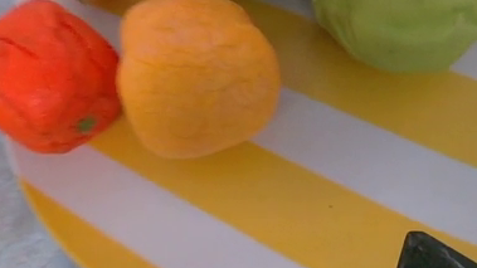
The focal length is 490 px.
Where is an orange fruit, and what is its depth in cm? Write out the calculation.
Location: (199, 83)
Edge pixels: (118, 92), (275, 52)
Apparent size = √((275 - 118)² + (92 - 52)²) = 162 px
Actual size ≈ 5.7 cm
Distance from the camera = focal length · actual size / apparent size = 490 · 5.7 / 162 = 17.2 cm
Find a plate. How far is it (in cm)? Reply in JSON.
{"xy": [269, 237], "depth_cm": 19.3}
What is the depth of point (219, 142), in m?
0.18
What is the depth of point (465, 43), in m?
0.17
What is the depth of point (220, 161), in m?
0.21
